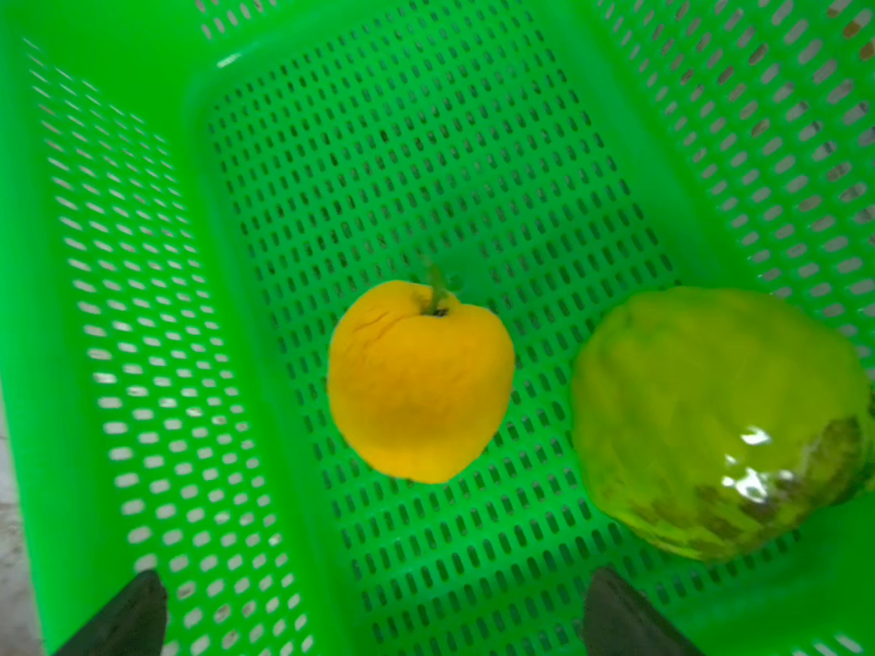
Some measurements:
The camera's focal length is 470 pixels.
Hey, if I want the gripper to line up with the basket at pixel (595, 103), should it head down or up in the picture? up
In this wrist photo, which way must the bumpy green ball be shifted sideways to sit at the horizontal centre? left
Seen from the camera, does the basket at pixel (595, 103) appear closer or farther than the bumpy green ball? farther
Which side of the frame should the basket at pixel (595, 103) be slid toward to align with the gripper? left
